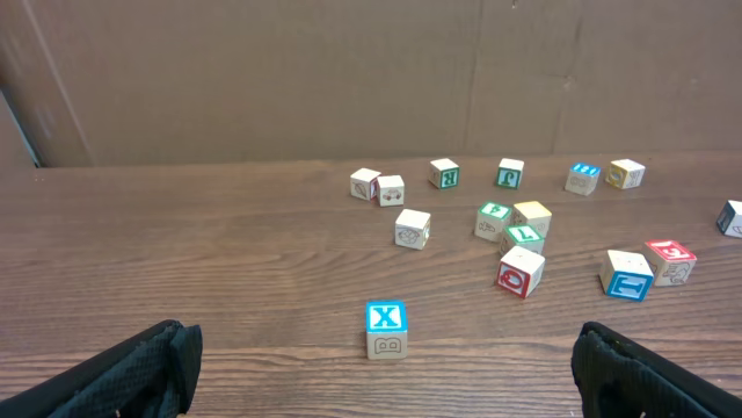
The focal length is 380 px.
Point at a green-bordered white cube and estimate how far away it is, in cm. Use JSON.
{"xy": [493, 214], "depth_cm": 39.9}
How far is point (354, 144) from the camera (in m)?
0.613
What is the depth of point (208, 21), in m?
0.519
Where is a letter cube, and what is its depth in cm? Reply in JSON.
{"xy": [385, 312], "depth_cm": 28.0}
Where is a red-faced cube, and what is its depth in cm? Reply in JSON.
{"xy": [670, 260], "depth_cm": 33.1}
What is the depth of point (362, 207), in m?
0.477
